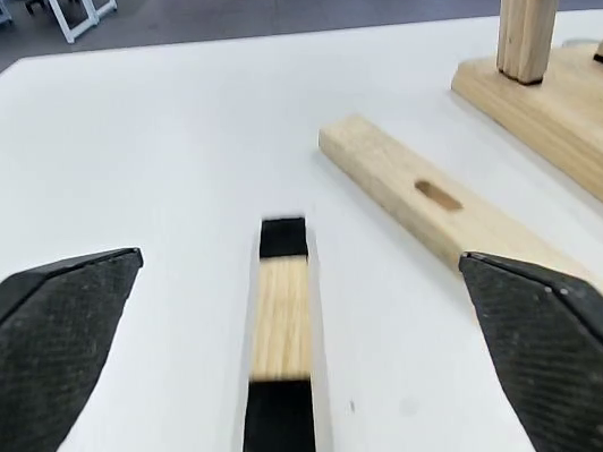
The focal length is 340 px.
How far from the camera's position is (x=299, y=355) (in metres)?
0.134

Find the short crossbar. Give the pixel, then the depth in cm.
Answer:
[281,329], 14.3 cm

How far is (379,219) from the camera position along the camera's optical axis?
0.678ft

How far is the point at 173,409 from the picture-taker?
5.31 inches

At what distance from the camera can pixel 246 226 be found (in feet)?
0.692

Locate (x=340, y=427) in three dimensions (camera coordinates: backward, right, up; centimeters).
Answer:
(-12.5, 1.5, -7.6)

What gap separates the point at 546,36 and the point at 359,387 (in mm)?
265

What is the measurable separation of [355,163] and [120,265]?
16.5cm

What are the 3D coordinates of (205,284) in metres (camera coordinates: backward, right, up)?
(-0.180, -0.051, -0.031)

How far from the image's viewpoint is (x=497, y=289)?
3.11 inches

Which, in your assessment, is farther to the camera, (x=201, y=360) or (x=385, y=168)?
(x=385, y=168)

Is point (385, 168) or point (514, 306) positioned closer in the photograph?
point (514, 306)

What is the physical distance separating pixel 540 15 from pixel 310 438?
0.288m

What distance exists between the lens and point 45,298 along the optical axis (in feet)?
0.206

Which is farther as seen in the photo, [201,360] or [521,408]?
[201,360]

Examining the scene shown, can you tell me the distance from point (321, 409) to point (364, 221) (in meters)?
0.110

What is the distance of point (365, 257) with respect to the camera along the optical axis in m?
0.186

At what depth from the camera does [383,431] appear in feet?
0.404

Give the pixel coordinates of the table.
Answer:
(116, 134)
